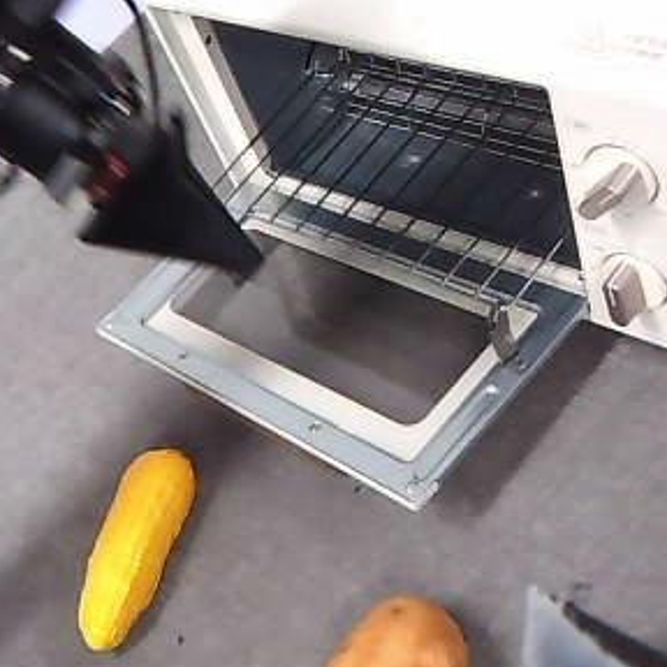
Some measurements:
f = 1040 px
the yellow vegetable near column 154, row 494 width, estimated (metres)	0.04
